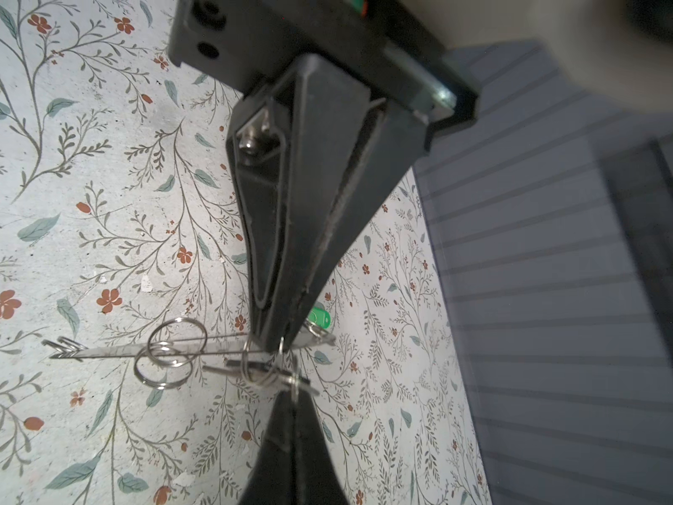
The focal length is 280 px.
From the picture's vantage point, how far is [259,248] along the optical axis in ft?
0.341

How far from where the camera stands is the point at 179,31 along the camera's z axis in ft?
0.245

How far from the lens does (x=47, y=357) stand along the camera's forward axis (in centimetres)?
17.9

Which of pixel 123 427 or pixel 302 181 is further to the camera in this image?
pixel 123 427

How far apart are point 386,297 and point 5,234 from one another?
0.463 metres

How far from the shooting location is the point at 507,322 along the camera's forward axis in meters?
0.602

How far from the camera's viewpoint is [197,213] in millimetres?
287

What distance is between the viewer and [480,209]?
25.06 inches

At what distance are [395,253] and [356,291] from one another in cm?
14.1

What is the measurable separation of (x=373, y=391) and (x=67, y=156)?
17.28 inches

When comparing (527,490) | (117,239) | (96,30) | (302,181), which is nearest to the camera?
(302,181)

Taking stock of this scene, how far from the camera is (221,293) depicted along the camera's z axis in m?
0.287

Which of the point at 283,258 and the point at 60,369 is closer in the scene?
the point at 283,258

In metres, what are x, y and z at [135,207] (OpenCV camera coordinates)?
(-0.192, -0.040, 0.244)

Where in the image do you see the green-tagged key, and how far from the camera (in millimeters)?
(320, 317), 377 millimeters

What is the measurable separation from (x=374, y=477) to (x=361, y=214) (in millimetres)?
411

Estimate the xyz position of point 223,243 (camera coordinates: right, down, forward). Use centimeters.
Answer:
(-12.7, -1.0, 30.2)

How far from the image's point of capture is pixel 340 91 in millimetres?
72

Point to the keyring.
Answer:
[161,371]
